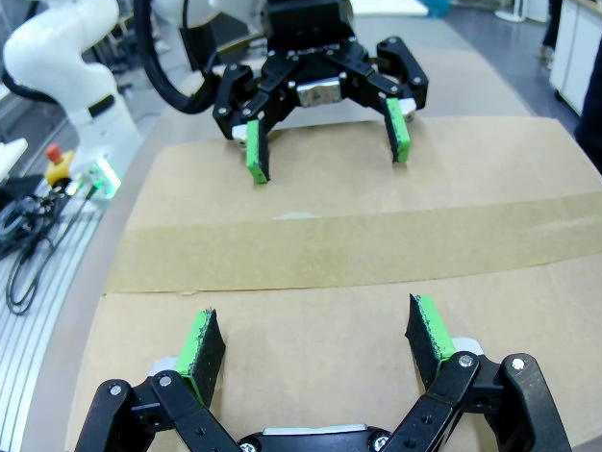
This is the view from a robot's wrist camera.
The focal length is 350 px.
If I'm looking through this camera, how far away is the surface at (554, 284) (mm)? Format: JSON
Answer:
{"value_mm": 138}
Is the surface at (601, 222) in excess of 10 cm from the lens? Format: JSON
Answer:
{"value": true}
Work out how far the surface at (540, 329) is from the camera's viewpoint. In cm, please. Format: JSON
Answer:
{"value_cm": 12.5}
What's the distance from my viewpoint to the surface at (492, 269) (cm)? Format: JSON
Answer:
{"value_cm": 15.1}
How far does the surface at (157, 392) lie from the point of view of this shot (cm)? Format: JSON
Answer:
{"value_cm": 8.6}
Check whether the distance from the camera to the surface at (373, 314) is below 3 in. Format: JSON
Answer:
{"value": false}
